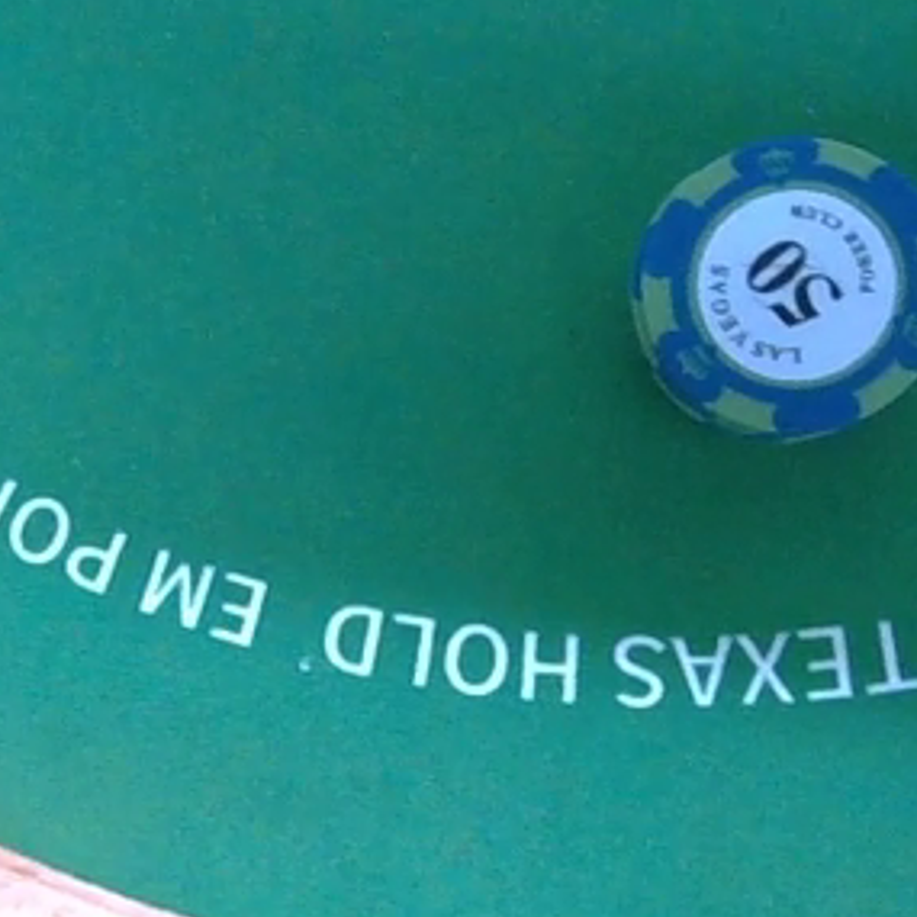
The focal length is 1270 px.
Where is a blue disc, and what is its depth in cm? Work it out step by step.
Position in the image: (793, 278)
Edges: (746, 149), (839, 430)
Span in pixels = sqrt((839 - 746)^2 + (430 - 149)^2) = 296 px
Physical span: about 4.0 cm
Distance from the camera = focal length * physical span / span in pixels = 1270 * 4.0 / 296 = 17.2 cm
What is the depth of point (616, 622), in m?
0.186
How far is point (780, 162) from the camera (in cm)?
16.9
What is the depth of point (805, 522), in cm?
18.3
